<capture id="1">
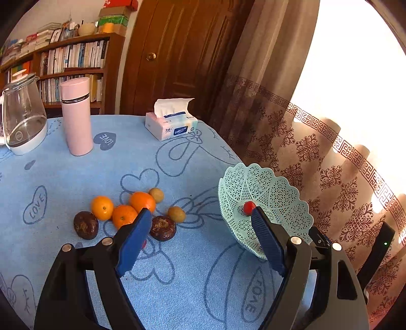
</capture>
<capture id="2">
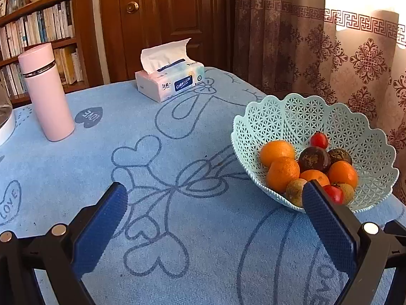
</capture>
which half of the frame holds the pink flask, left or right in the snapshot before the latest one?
left
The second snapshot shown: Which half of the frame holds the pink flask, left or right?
left
